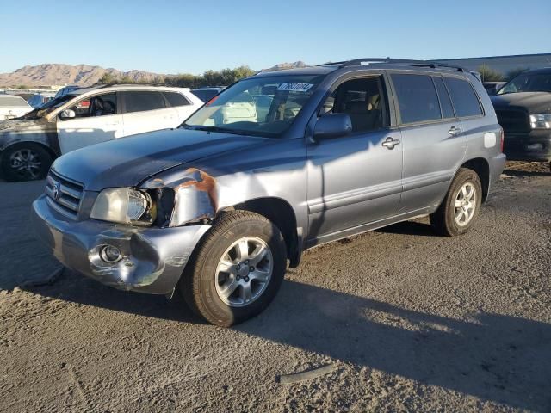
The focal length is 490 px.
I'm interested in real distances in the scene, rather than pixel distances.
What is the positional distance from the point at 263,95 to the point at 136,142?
4.24ft

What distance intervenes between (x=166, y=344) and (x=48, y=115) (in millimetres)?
6979

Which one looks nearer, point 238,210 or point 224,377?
point 224,377

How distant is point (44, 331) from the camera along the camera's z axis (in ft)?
11.1

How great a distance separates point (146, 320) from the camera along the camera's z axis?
356 centimetres

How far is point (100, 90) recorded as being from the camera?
9070 millimetres

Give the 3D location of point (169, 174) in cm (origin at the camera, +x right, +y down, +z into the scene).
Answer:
(-69, -21, 321)

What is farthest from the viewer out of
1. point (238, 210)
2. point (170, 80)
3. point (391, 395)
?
point (170, 80)

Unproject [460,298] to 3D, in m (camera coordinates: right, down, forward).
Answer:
(1.47, 0.73, 3.92)

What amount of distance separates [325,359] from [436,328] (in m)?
0.90

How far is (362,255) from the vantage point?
4.89 meters

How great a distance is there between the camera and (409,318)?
3.60m

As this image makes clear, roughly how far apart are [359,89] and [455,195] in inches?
61.6

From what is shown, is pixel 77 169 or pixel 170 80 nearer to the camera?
pixel 77 169

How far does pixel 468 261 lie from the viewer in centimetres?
472

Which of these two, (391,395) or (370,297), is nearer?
(391,395)

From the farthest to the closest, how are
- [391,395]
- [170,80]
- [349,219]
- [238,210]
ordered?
[170,80]
[349,219]
[238,210]
[391,395]

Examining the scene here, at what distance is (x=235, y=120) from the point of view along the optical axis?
4.45 meters

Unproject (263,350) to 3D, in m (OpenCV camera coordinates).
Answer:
(-0.08, 0.93, 3.18)

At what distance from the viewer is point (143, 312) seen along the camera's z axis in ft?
12.1

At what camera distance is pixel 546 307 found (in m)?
3.78

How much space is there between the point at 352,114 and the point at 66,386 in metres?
3.24

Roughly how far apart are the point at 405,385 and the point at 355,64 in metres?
2.86
